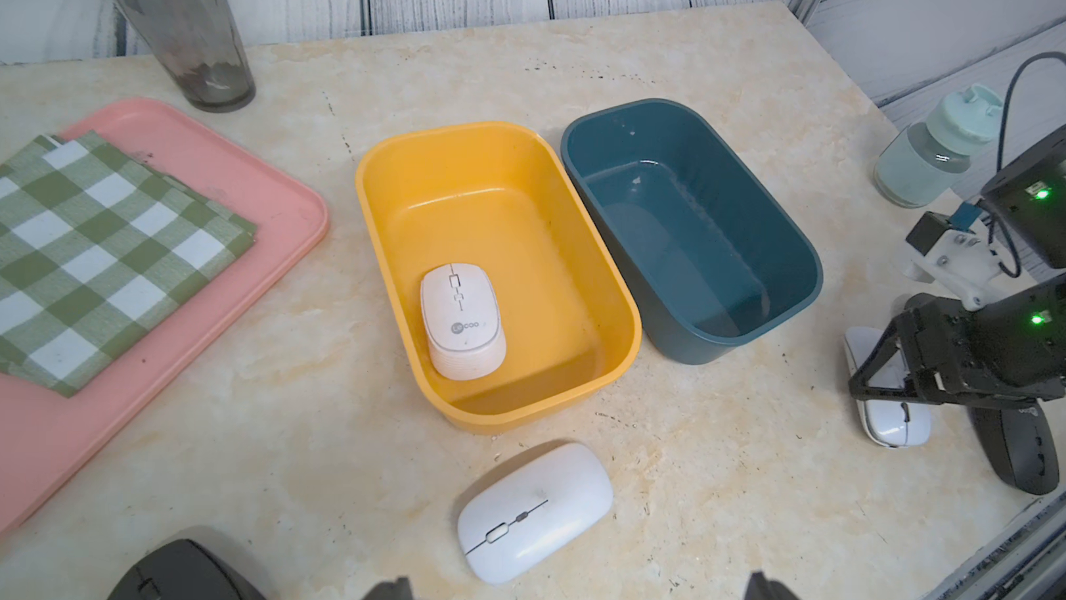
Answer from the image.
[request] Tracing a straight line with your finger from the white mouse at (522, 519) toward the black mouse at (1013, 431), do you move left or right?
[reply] right
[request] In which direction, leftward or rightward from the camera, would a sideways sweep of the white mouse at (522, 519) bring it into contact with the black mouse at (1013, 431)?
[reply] rightward
